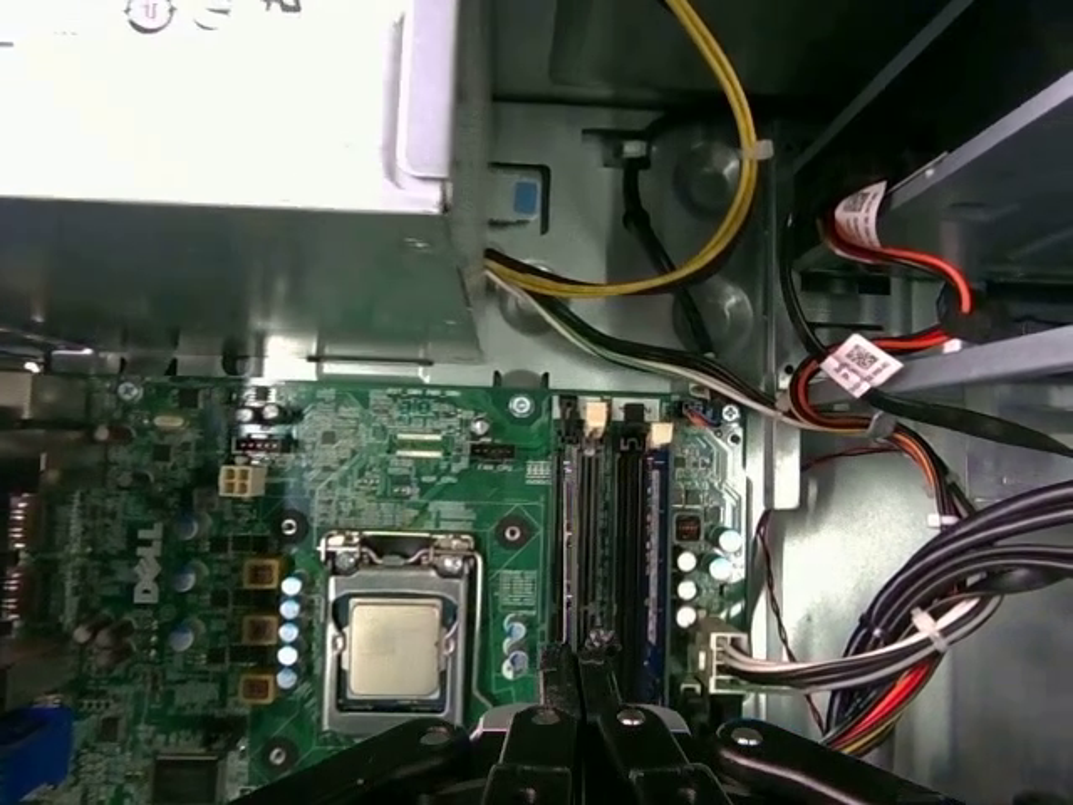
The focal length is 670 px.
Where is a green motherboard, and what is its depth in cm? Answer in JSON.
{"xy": [299, 566], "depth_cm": 22.2}
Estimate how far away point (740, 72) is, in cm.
22.0
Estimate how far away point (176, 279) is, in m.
0.129
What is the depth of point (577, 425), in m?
0.225
